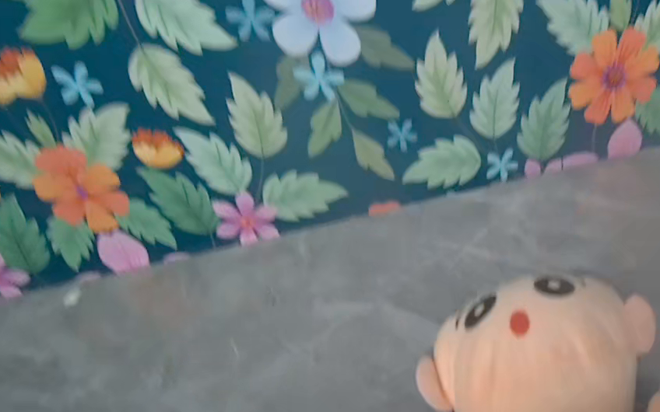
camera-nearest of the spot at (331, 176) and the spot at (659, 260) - the spot at (659, 260)
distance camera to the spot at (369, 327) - 40.3 centimeters
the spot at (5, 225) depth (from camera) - 58.7 centimeters
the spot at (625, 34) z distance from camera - 41.6 centimeters
